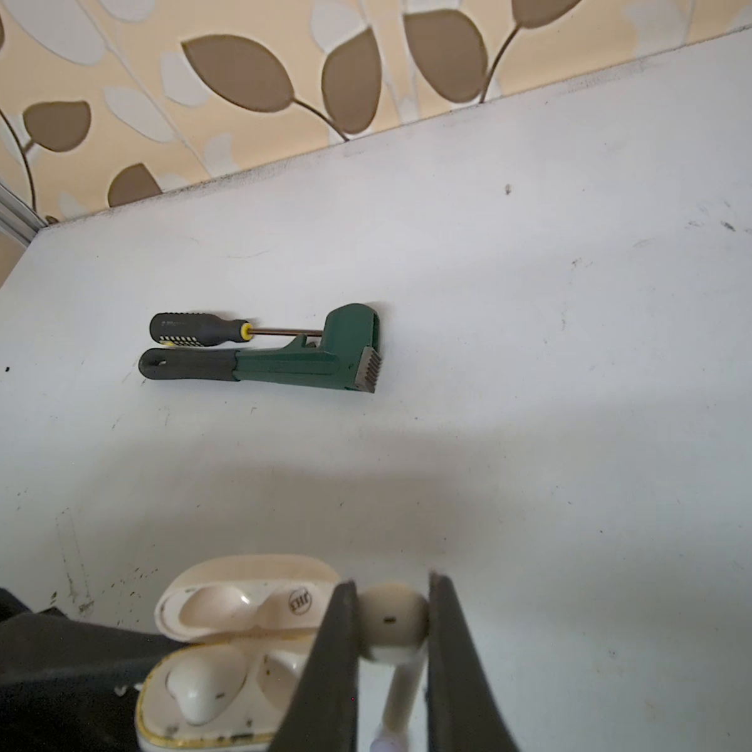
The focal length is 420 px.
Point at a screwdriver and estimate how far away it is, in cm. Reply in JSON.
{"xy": [193, 330], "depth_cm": 35.6}
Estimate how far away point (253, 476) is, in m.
0.30
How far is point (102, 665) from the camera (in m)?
0.12
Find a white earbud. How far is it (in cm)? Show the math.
Location: (206, 680)
Opposite edges: (184, 656), (230, 703)
Size in pixels = sqrt((230 - 184)**2 + (703 - 656)**2) = 66 px
Physical size ~ 1.6 cm
Depth = focal length * physical size / size in pixels = 420 * 1.6 / 66 = 10.2 cm
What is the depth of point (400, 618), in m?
0.09
